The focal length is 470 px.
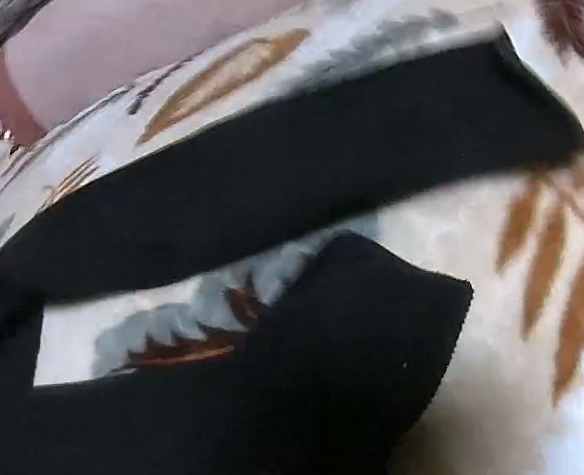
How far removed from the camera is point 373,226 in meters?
0.185

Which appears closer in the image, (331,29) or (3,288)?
(3,288)

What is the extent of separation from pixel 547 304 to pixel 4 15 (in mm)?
737

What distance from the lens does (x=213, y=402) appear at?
14.9 cm

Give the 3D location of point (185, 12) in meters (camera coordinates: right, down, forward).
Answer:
(-0.130, -0.285, 0.519)

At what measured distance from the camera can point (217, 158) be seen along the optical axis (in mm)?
249

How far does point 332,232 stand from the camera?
194 millimetres

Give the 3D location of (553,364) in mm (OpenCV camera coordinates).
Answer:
(77, 34, 117)

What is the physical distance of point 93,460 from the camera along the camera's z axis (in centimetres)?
15.3

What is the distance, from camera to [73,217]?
10.46 inches

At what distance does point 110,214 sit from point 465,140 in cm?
19.0

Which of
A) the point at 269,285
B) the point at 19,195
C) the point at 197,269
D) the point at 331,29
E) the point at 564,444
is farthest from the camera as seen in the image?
the point at 19,195

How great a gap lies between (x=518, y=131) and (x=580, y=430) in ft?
0.392

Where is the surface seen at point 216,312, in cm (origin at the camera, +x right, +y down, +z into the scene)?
(-3.3, 3.1, 19.5)

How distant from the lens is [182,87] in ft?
1.367

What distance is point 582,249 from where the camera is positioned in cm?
13.8

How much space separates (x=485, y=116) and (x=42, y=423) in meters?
0.241

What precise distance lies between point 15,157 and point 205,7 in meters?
0.359

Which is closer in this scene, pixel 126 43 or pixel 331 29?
pixel 331 29

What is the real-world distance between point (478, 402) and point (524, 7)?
0.282m

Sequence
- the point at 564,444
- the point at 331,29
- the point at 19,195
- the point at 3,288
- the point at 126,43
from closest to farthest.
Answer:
the point at 564,444 → the point at 3,288 → the point at 331,29 → the point at 19,195 → the point at 126,43

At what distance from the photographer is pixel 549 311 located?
0.421 feet

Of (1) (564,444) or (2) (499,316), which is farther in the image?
(2) (499,316)
